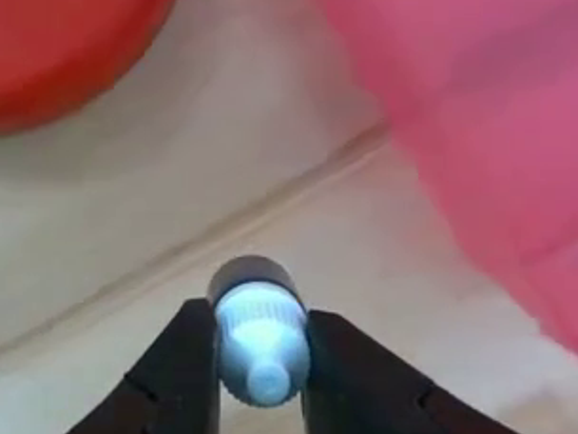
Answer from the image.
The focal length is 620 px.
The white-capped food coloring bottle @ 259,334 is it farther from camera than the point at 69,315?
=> No.
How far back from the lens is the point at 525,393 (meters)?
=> Approx. 0.214 meters.
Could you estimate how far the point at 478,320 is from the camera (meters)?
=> Approx. 0.211 meters.
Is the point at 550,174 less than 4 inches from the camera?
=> No.
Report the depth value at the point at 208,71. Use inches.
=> Approx. 7.7 inches.
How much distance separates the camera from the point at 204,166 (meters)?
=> Approx. 0.198 meters.
